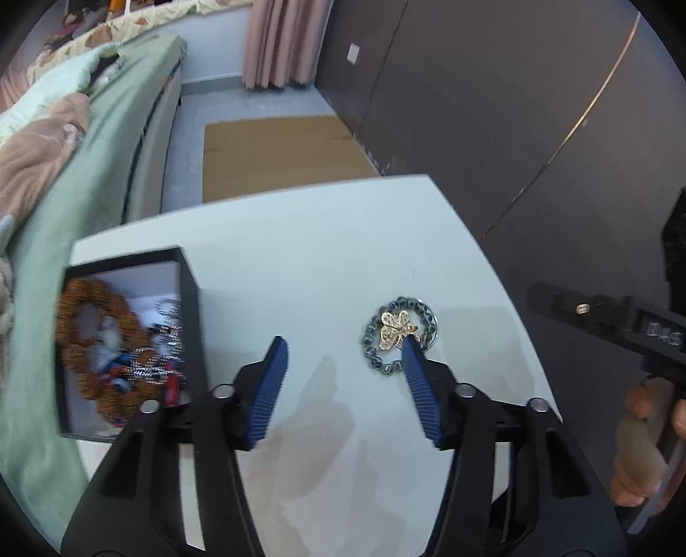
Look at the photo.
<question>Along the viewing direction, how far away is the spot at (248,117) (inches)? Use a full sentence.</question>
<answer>The spot at (248,117) sits 41.4 in from the camera.</answer>
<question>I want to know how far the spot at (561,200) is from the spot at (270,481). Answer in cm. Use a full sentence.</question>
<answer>The distance from the spot at (561,200) to the spot at (270,481) is 66.0 cm.</answer>
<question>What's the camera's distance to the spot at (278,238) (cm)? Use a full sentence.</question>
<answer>Measured from the camera, the spot at (278,238) is 22.9 cm away.</answer>
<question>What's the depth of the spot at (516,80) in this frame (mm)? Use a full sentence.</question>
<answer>Seen from the camera, the spot at (516,80) lies at a depth of 389 mm.</answer>
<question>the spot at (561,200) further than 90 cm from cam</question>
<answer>Nope.</answer>
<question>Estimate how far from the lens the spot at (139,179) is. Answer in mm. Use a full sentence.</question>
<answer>The camera sees the spot at (139,179) at a depth of 431 mm.</answer>
